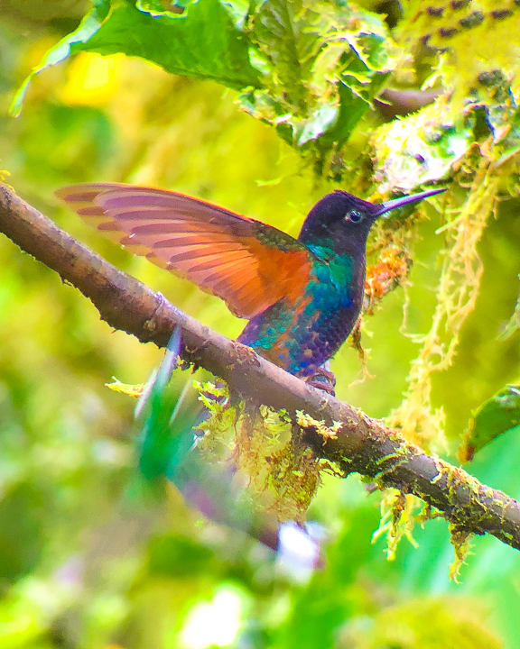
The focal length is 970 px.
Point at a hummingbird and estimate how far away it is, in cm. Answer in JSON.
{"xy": [254, 261], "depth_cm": 22.1}
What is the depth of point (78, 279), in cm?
16.5
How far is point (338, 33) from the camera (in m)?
0.234
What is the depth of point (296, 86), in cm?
24.2
